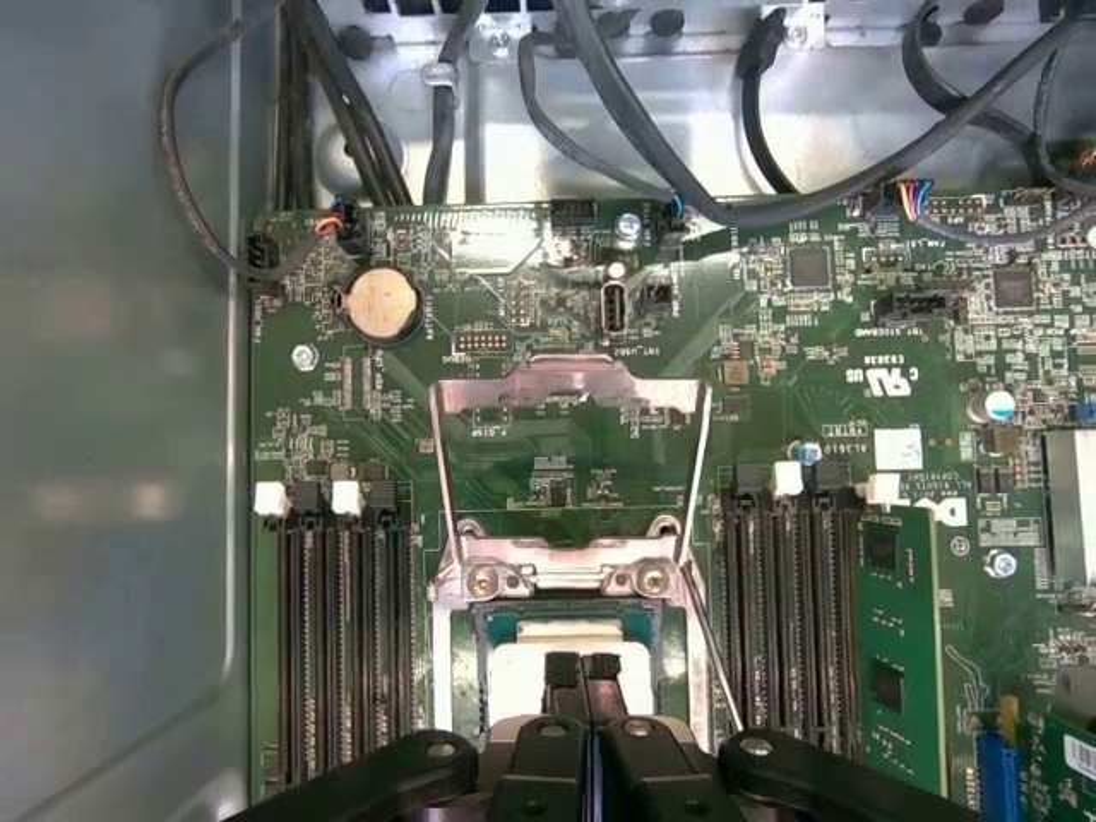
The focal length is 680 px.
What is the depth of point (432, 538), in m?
0.191
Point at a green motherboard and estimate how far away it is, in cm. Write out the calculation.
Pixel: (843, 384)
Opposite edges: (257, 510), (1047, 510)
Span in pixels = 1047 - 257 = 790 px
True span ≈ 21.5 cm
Distance = focal length * true span / span in pixels = 680 * 21.5 / 790 = 18.5 cm
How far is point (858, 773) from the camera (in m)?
0.095
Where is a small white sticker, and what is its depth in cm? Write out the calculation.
Pixel: (899, 452)
Opposite edges: (875, 449), (922, 449)
Span in pixels = 922 - 875 = 47 px
True span ≈ 1.3 cm
Distance = focal length * true span / span in pixels = 680 * 1.3 / 47 = 18.8 cm
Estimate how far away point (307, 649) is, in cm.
19.0
